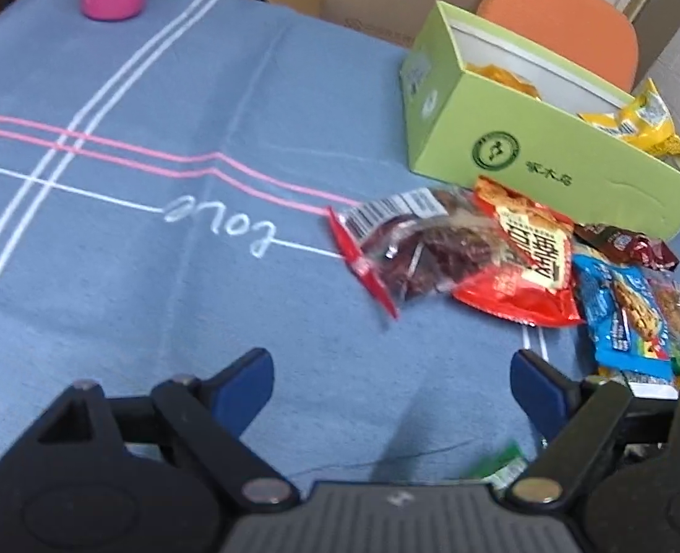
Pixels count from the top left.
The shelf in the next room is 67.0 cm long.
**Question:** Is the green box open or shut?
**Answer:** Open at the top

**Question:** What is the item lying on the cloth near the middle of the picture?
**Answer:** It is a red and clear plastic packet with dark food inside.

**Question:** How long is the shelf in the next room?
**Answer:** The shelf in the next room is 67.0 cm long.

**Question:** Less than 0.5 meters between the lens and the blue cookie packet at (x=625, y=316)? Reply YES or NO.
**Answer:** YES

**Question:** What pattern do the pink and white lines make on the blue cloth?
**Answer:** Stripes

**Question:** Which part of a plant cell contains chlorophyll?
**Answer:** The chloroplast

